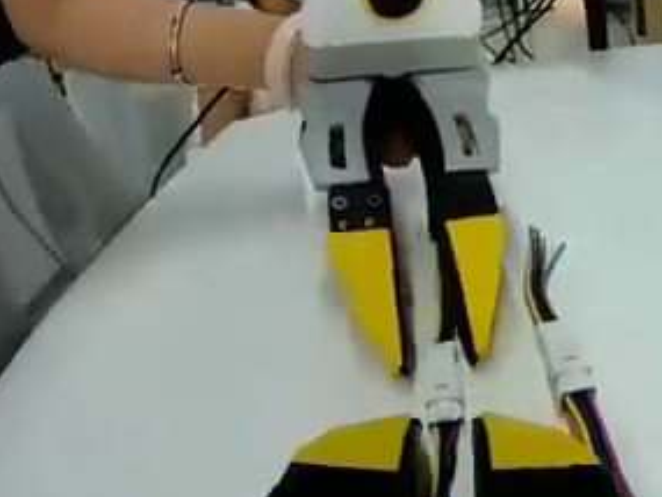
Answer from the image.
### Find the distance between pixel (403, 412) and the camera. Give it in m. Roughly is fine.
0.14 m.

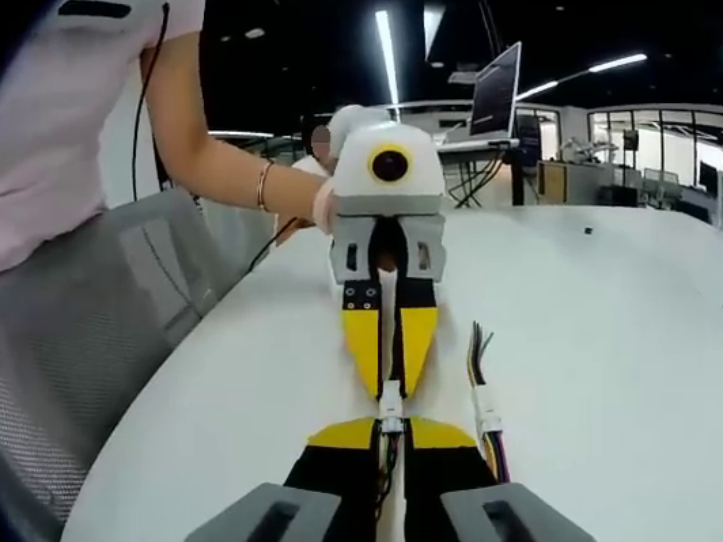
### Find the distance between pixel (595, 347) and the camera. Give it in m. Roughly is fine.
0.15 m.

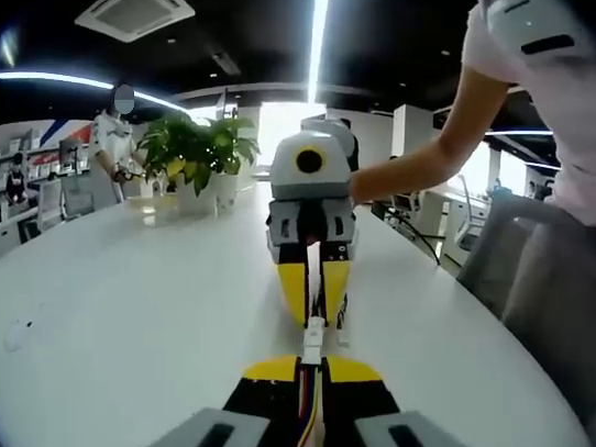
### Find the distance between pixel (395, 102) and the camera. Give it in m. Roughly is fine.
4.50 m.

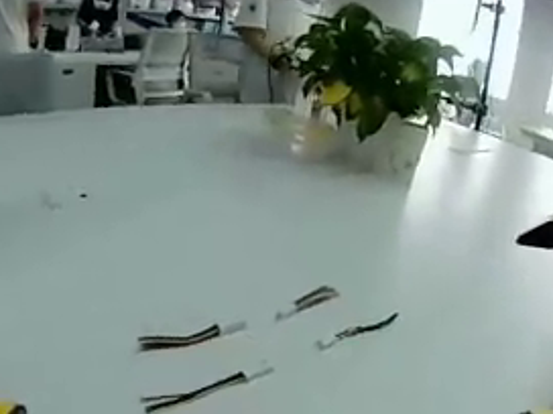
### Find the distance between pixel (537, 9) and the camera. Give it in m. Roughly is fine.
4.34 m.

